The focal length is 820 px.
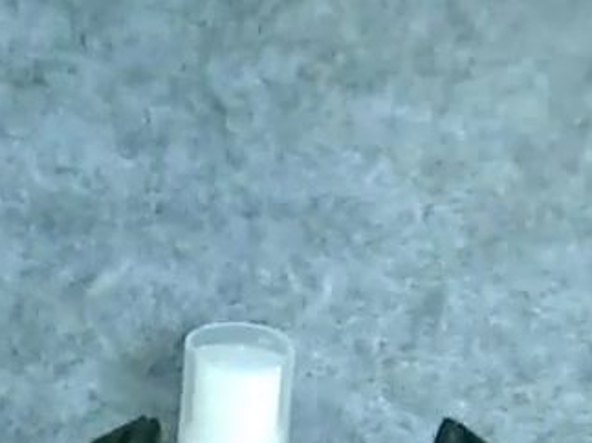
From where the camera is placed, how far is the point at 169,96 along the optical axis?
0.427 feet

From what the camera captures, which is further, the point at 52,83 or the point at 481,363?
the point at 481,363

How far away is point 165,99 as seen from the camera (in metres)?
0.13

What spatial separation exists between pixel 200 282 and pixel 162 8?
4.4cm

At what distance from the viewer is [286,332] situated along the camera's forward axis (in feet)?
0.46

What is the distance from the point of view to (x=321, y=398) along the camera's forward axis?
5.69 inches

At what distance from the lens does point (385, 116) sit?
13.6 cm

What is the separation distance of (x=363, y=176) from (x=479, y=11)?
30mm

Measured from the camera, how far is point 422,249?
14.1 centimetres

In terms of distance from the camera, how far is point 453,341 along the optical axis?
146 mm

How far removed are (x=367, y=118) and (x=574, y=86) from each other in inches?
1.32

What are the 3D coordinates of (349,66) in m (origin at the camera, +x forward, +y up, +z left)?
(0.134, 0.024, -0.008)

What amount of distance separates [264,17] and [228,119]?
0.02 metres

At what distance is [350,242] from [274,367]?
2.7 centimetres

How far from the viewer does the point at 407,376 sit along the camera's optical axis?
0.479 feet

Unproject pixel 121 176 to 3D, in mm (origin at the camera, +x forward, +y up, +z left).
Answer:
(132, 7, 28)

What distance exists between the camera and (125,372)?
0.14 meters

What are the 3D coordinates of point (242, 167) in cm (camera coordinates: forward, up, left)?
(13.4, 0.9, 0.9)

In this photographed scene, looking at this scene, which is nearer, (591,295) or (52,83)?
(52,83)

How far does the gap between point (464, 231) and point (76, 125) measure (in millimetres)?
66
